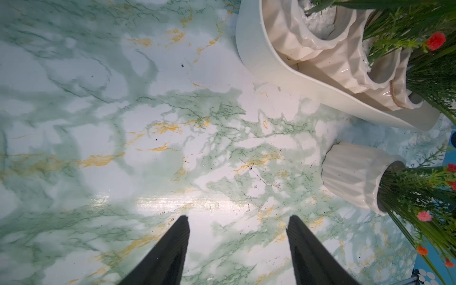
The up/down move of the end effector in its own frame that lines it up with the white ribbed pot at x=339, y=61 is 75 millimeters up.
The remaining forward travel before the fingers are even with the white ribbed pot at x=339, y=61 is 130 millimeters.
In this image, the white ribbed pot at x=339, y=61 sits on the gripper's right.
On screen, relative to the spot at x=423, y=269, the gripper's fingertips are higher.
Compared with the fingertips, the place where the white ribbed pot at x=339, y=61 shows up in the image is higher.
